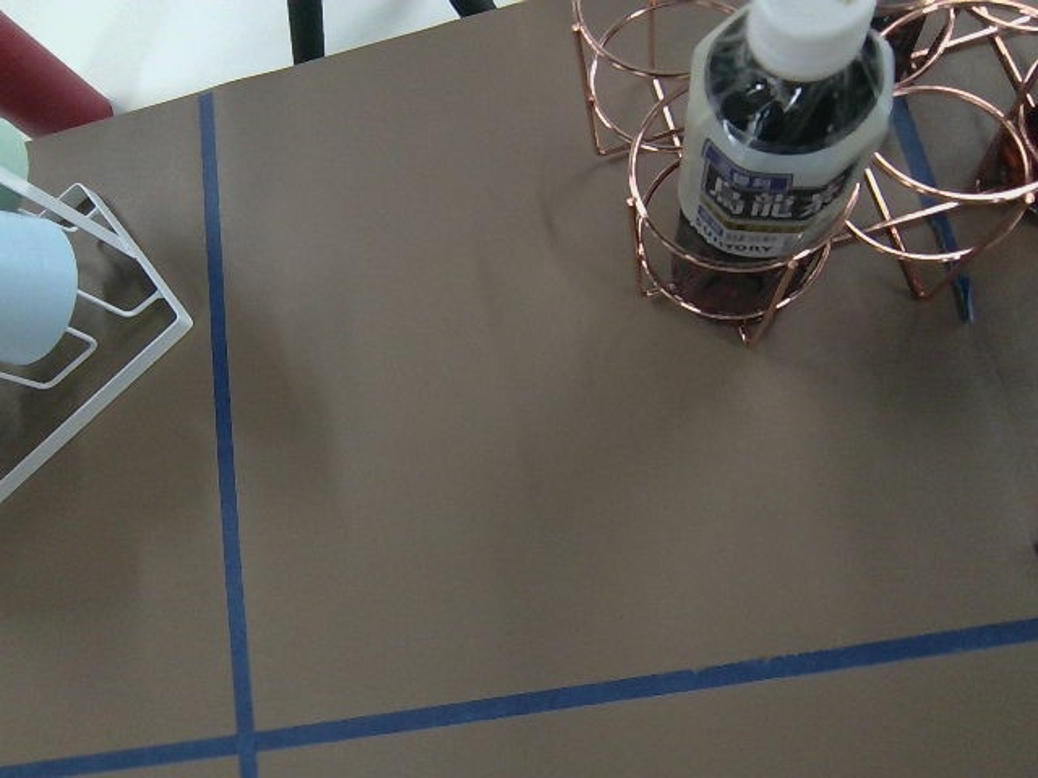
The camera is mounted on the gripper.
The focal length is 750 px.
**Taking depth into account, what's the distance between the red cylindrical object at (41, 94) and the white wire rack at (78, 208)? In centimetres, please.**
Approx. 17.4 cm.

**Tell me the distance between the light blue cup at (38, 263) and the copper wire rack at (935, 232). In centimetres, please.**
Approx. 43.9 cm.

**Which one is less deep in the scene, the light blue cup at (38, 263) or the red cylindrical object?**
The light blue cup.

